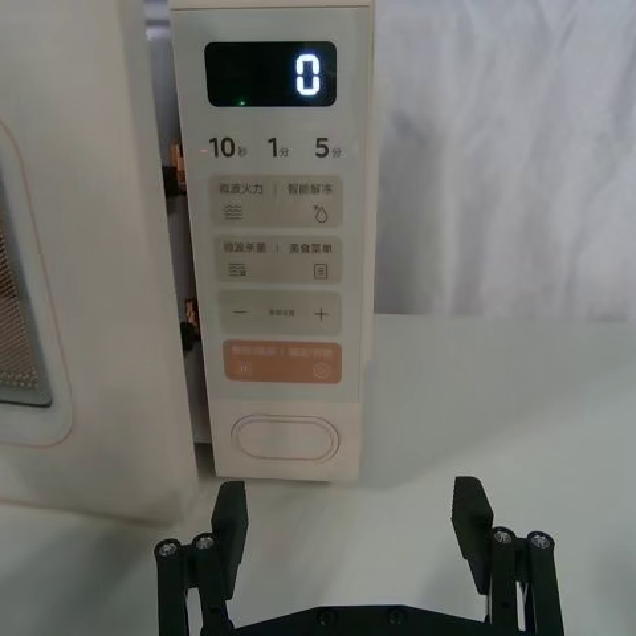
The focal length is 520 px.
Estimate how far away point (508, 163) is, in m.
0.55
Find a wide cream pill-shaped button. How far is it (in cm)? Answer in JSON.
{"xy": [284, 439], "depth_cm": 27.8}
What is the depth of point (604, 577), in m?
0.25
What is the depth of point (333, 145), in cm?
21.7
